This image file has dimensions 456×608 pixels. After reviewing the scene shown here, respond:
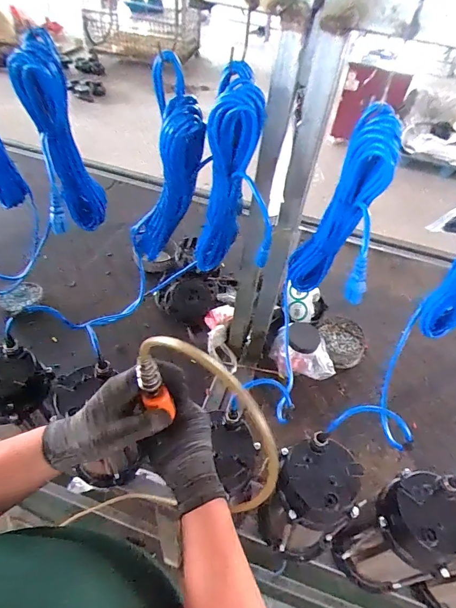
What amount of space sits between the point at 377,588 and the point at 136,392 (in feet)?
1.98

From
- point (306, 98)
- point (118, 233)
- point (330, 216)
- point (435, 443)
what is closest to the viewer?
point (306, 98)

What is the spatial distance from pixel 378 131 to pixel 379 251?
2.827 ft

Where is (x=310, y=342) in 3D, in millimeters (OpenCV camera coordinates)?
(200, 92, 906)

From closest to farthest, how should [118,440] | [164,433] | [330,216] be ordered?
[118,440] < [164,433] < [330,216]

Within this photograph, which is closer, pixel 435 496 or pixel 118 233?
pixel 435 496

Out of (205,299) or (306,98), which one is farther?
(205,299)

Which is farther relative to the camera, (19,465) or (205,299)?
(205,299)

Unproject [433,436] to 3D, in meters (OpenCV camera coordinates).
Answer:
(0.512, 0.330, 0.932)

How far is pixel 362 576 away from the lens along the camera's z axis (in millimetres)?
672

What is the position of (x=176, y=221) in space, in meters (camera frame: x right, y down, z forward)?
(-0.099, -0.159, 0.722)

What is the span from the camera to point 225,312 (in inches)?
39.24

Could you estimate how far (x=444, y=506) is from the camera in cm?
53.6

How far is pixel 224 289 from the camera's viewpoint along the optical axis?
1.12 metres

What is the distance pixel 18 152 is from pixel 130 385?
4.931 feet

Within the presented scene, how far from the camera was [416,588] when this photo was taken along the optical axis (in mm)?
698

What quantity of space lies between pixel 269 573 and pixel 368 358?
740 millimetres

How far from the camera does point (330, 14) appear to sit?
0.46m

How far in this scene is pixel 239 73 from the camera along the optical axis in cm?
49.2

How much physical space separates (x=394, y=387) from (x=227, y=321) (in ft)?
1.54

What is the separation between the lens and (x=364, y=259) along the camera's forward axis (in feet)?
1.55

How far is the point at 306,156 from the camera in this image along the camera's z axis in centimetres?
58.1

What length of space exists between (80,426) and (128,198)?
127.4 centimetres
